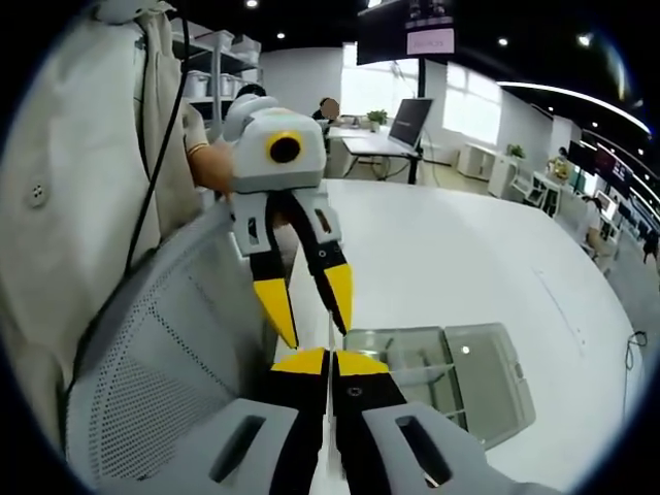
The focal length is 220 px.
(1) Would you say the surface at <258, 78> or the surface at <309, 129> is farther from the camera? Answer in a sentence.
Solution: I'd go with the surface at <258, 78>.
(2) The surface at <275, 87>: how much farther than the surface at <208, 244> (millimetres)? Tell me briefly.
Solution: 3310 mm.
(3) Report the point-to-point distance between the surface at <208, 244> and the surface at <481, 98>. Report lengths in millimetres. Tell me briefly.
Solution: About 5657 mm.
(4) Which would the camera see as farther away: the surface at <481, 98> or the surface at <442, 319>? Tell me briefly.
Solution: Farther: the surface at <481, 98>
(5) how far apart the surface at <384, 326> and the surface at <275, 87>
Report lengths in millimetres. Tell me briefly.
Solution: Around 5006 mm.
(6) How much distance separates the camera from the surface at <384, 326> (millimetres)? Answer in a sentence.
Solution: It's 280 mm away.
